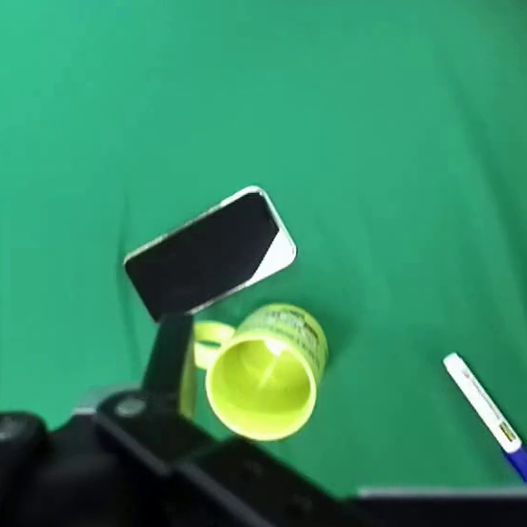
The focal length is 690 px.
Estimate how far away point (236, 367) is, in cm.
58.9
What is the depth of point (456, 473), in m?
0.61
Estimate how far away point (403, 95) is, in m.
0.55
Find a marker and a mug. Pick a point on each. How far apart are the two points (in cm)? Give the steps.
Marker: pixel (497, 423), depth ≈ 57.6 cm
Mug: pixel (262, 357), depth ≈ 61.3 cm
Gap across the image ≈ 20.1 cm
Depth gap = 61.3 - 57.6 = 3.7 cm
Straight-line distance = √(gap across the image² + depth gap²) = √(20.1² + 3.7²) = 20.4 cm
